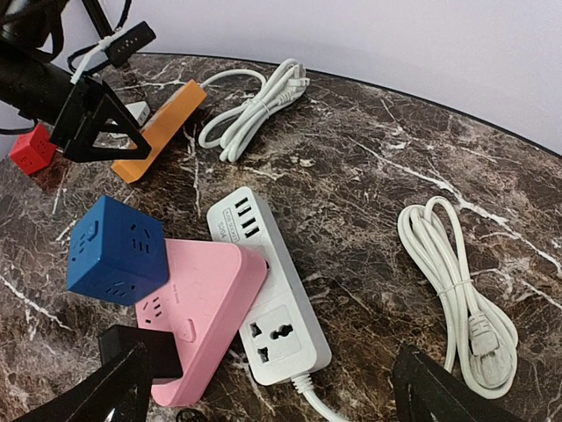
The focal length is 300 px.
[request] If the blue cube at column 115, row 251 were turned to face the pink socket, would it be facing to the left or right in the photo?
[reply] Right
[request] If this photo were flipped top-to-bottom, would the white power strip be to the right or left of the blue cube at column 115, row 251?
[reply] Right
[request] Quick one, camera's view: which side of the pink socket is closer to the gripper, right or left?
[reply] Right
